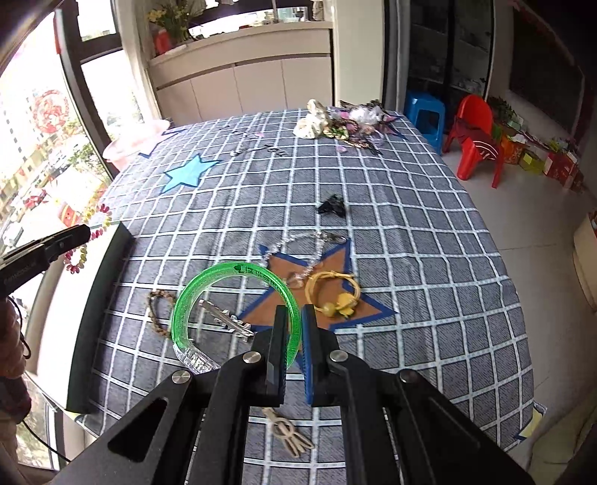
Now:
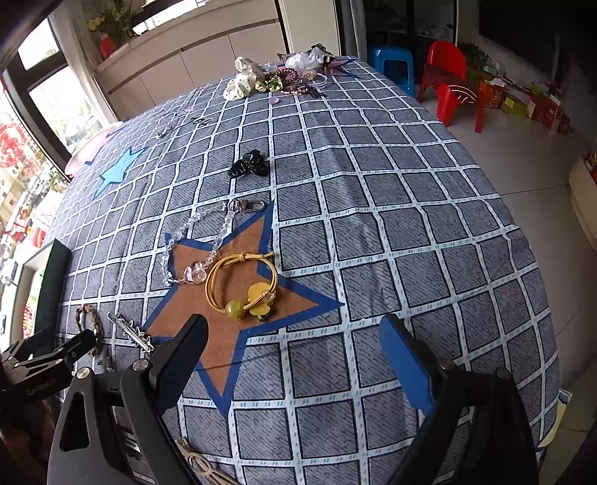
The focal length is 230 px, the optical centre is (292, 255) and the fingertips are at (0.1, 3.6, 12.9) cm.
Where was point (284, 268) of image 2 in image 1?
[360, 286]
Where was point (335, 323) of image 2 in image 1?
[393, 324]
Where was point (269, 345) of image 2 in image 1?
[350, 335]
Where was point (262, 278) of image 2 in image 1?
[346, 291]
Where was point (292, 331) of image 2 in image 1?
[366, 326]
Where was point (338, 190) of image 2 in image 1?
[395, 238]
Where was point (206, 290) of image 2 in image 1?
[307, 293]
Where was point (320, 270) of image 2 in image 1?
[383, 290]
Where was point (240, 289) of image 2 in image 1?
[330, 296]
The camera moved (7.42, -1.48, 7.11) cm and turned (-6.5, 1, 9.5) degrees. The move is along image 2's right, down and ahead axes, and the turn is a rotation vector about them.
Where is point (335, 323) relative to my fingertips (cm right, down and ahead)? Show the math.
Same point in image 1: (393, 324)
Lens distortion: too large to triangulate
Depth by eye ≈ 13.5 cm
Right of the camera ≈ 2.7 cm
Down from the camera ≈ 4.2 cm
From the fingertips = (right, down, depth) - fingertips = (2.7, 4.2, 13.5) - (0.1, 3.6, 12.9) = (2.6, 0.6, 0.6) cm
Would the fingertips close on that exact spot? maybe
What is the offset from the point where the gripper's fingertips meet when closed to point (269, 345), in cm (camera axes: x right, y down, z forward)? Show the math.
Same point in image 1: (350, 335)
Lens distortion: too large to triangulate
Depth by eye ≈ 13.5 cm
Right of the camera ≈ -1.4 cm
Down from the camera ≈ 5.6 cm
From the fingertips = (right, down, depth) - fingertips = (-1.4, 5.6, 13.5) - (0.1, 3.6, 12.9) = (-1.5, 2.0, 0.6) cm
Would the fingertips close on that exact spot? no
